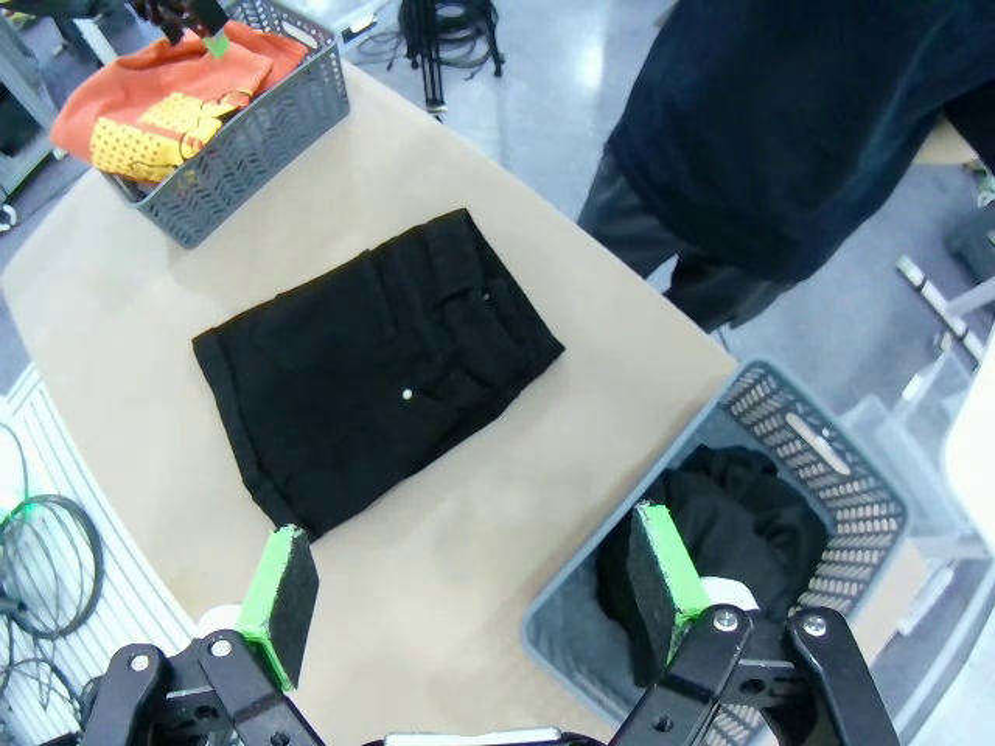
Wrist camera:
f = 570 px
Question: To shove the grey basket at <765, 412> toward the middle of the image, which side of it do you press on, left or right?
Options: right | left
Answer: right

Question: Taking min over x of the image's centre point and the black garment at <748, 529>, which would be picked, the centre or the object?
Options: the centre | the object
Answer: the centre

